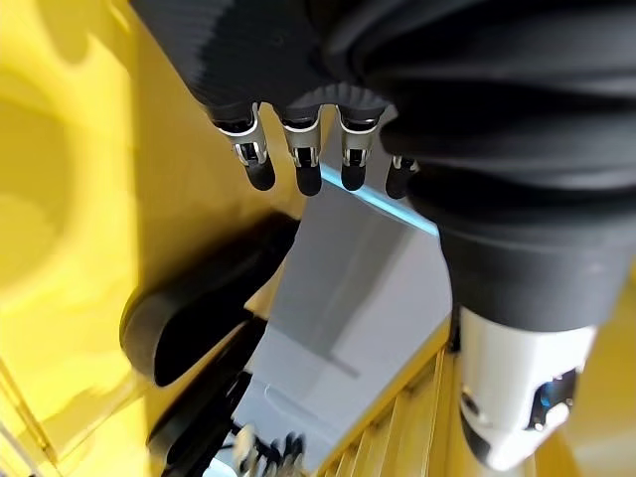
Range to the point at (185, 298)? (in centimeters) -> 28.9 centimeters
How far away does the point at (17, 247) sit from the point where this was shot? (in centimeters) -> 16.2 centimeters
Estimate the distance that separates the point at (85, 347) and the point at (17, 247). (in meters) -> 0.123 meters
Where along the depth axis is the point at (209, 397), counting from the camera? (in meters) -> 0.569 meters
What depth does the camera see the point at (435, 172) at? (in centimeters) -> 6.2 centimeters
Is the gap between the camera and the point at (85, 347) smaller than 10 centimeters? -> no
